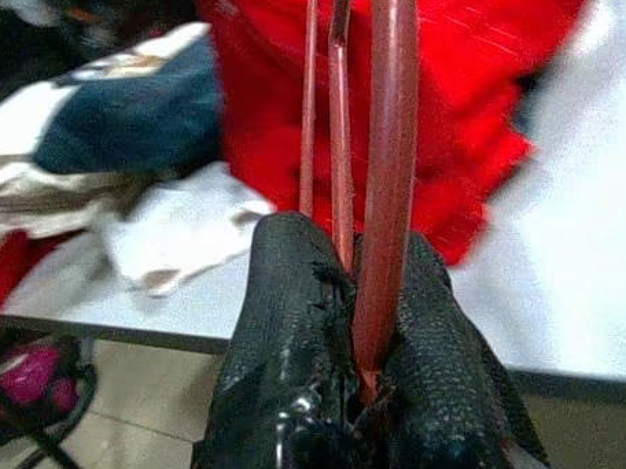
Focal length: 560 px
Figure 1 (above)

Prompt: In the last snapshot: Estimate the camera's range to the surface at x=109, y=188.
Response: ~18.7 in

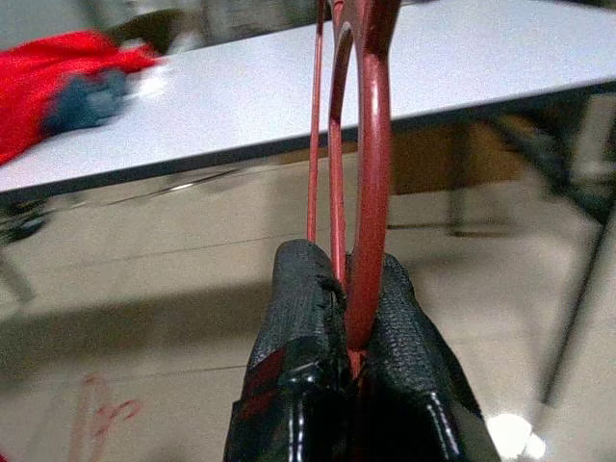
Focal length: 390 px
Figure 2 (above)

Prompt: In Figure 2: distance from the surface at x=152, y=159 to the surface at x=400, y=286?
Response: ~17.8 in

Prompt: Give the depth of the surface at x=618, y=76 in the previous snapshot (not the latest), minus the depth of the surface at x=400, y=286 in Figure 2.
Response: 11.5 in

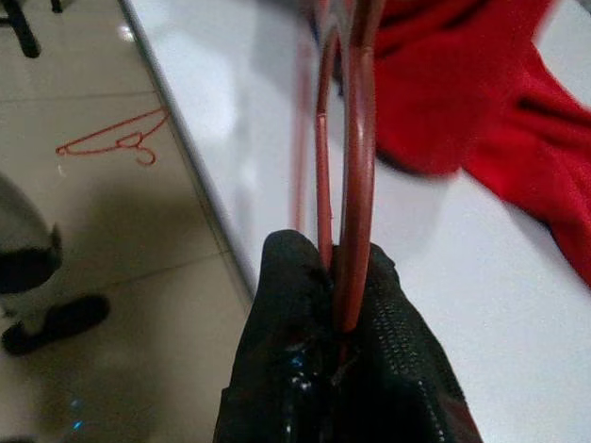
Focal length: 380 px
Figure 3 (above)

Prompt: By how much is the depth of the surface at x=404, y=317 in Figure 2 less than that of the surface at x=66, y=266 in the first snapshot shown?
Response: 15.3 in

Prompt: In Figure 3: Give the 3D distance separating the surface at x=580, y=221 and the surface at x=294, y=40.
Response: ~9.6 in

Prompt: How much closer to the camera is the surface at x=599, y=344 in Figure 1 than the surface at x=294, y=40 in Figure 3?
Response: 2.9 in

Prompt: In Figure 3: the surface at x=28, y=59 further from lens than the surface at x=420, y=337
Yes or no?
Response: Yes

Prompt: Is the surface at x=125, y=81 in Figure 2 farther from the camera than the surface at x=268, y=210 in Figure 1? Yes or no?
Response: Yes

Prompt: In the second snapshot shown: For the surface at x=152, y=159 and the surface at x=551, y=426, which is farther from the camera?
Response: The surface at x=551, y=426

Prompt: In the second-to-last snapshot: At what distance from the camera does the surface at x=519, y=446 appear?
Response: ~30.1 in

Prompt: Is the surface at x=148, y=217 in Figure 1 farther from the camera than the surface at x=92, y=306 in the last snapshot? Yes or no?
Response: No

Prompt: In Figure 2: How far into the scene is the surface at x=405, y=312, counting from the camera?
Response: ~2.5 in

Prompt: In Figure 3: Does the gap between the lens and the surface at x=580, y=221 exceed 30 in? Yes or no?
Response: No

